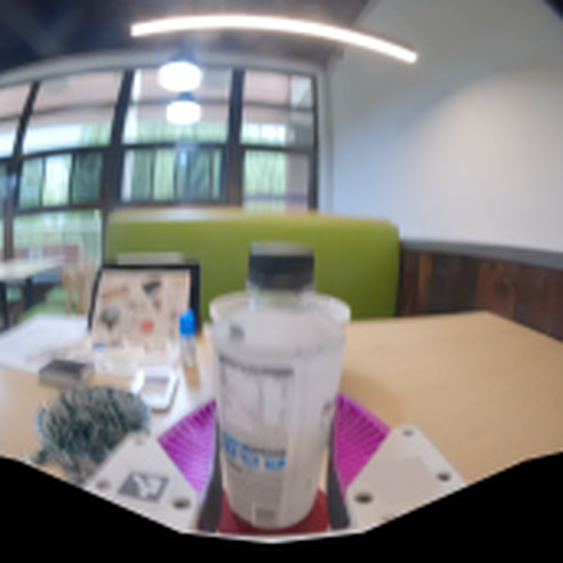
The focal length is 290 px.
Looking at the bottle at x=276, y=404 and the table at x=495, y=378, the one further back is the table.
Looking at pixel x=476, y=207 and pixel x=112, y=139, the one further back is pixel x=112, y=139.
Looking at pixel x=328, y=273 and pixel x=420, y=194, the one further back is pixel x=420, y=194.
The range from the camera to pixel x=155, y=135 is 264 cm.
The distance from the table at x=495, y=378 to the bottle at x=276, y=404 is 45 cm.
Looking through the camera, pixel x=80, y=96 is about 209 cm away.
